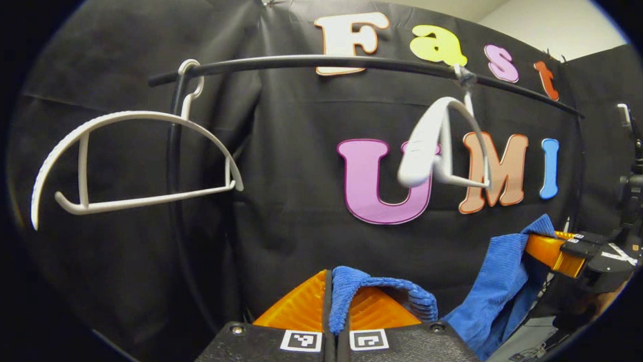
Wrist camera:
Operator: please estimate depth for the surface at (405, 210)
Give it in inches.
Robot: 24.8 inches
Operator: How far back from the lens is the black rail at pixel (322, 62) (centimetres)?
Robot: 21.4 centimetres
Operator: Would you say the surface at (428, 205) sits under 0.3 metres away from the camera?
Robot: no
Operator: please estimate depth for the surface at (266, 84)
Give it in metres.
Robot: 0.619 metres
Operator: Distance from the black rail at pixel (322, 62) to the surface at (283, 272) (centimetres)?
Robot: 65.7 centimetres
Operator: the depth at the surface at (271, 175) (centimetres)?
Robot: 64.6 centimetres
